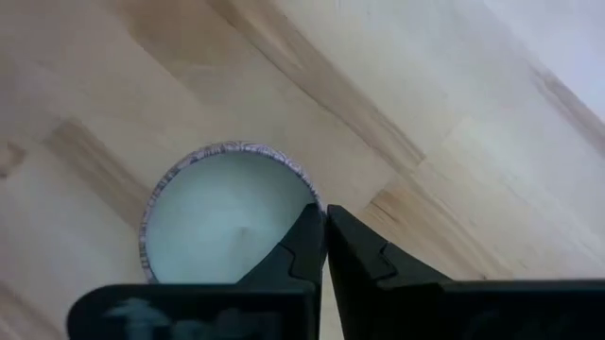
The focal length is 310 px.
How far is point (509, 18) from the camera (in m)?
0.16
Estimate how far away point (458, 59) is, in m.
0.15
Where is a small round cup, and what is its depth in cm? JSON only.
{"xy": [223, 222], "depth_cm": 11.4}
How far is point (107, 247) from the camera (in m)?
0.14
